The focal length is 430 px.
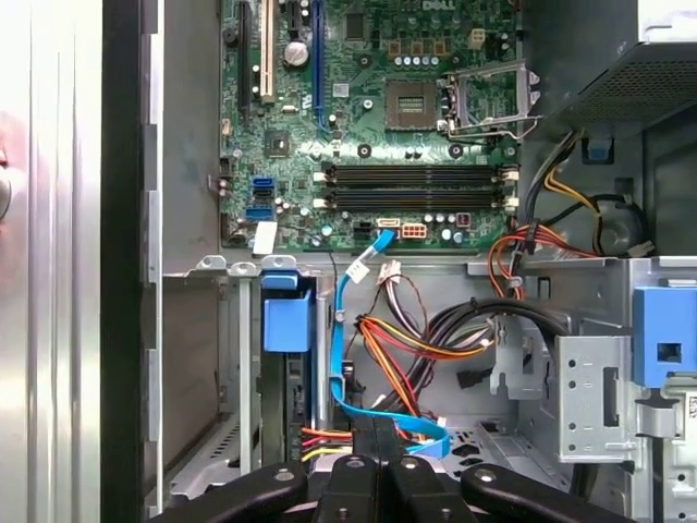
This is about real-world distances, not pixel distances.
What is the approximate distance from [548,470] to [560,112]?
0.801 feet

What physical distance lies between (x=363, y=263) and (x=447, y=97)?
16.0cm

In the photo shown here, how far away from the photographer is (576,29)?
26.9 cm

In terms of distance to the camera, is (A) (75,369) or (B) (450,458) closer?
(B) (450,458)

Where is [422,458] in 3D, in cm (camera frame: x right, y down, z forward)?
(2.0, 5.2, 11.8)

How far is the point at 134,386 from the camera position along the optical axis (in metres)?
0.200

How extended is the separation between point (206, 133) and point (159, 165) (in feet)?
0.456

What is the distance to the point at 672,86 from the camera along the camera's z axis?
0.257 m

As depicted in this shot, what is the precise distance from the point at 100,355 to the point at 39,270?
0.243m

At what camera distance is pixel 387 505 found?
11.4 centimetres

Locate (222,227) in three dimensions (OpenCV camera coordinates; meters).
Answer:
(-0.103, -0.033, 0.352)

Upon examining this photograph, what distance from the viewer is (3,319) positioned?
380mm

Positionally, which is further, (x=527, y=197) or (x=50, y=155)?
(x=50, y=155)

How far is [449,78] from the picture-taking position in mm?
348

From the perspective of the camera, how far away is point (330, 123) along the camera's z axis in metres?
0.348

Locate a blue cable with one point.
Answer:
(379, 414)

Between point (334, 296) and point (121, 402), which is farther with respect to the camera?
point (334, 296)

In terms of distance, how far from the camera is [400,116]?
13.83 inches
